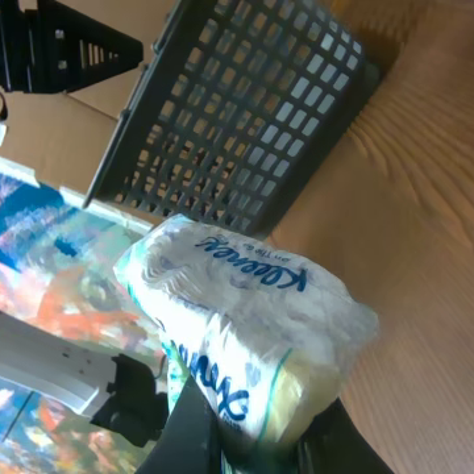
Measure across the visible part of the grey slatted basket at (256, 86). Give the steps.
True size ~ 27.2 cm
Edge pixels: (142, 74), (320, 160)
Apparent size = sqrt((320 - 142)**2 + (160 - 74)**2) = 198 px
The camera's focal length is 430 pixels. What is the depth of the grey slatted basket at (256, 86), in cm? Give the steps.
Depth = focal length * true size / apparent size = 430 * 27.2 / 198 = 59.1 cm
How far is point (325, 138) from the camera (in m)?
0.61
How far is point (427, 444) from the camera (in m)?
0.31
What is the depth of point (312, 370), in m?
0.07
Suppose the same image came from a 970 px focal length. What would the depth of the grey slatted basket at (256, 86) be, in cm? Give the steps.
Depth = focal length * true size / apparent size = 970 * 27.2 / 198 = 133.3 cm
